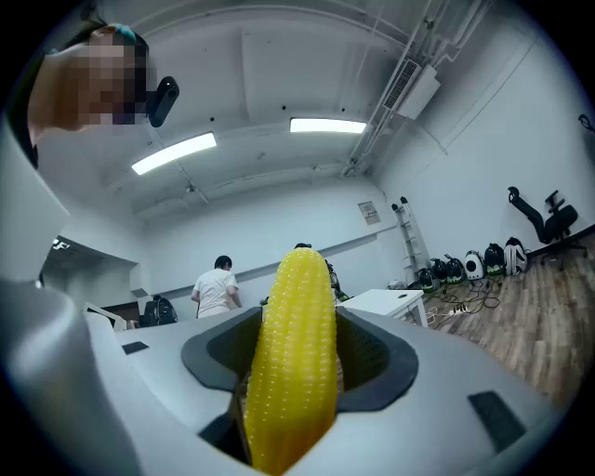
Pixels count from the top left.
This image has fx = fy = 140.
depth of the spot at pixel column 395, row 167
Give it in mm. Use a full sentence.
The spot at pixel column 395, row 167 sits 2601 mm from the camera.
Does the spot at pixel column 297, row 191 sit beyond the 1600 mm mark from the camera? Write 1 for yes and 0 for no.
1
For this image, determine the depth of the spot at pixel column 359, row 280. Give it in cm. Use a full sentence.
Along the camera's viewing axis, the spot at pixel column 359, row 280 is 258.7 cm out.
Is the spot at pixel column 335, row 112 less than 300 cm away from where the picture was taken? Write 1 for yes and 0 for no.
1
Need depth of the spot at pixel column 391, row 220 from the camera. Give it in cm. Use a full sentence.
The spot at pixel column 391, row 220 is at a depth of 302.7 cm.
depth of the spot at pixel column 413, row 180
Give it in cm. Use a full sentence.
The distance from the camera to the spot at pixel column 413, row 180 is 230.1 cm.
